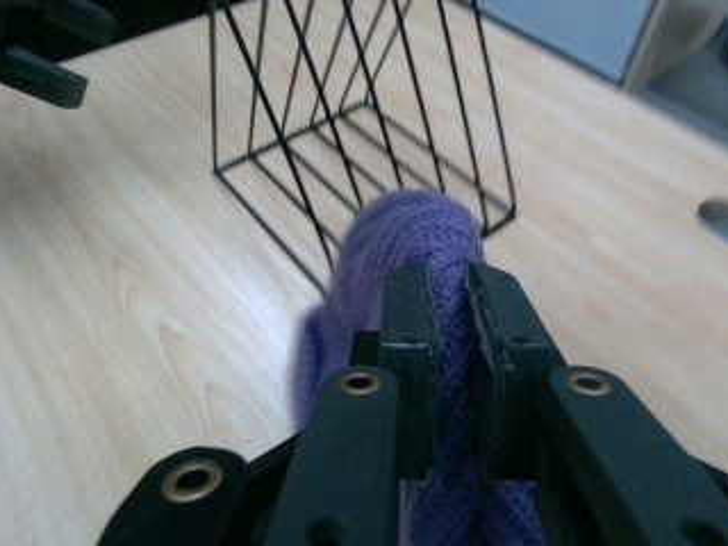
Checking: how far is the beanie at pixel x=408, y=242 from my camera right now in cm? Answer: 11.8 cm.
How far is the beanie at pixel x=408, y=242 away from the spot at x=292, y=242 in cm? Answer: 26.0 cm.
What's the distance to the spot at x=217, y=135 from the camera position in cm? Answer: 44.7 cm.
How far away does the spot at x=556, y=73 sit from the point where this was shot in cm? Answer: 49.6 cm.
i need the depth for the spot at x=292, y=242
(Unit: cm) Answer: 37.0 cm.
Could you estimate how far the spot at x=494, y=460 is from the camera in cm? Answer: 7.9 cm.
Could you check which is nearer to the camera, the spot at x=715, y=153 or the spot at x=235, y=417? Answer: The spot at x=235, y=417.
